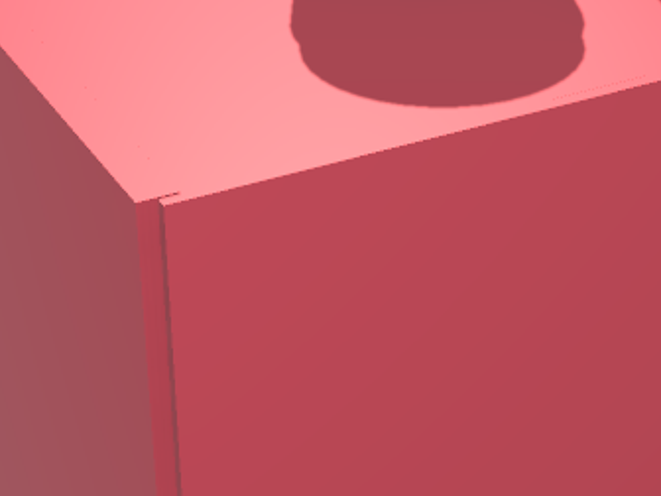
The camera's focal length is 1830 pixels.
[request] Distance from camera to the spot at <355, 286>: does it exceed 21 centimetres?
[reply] yes
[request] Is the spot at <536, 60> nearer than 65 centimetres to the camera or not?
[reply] yes
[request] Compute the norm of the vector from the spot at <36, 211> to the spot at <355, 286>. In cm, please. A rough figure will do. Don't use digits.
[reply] ten centimetres
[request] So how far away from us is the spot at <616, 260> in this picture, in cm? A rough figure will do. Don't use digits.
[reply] fifty centimetres
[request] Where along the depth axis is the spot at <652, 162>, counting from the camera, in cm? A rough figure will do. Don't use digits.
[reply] forty-nine centimetres
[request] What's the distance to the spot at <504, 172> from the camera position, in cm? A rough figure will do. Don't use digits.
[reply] forty-six centimetres
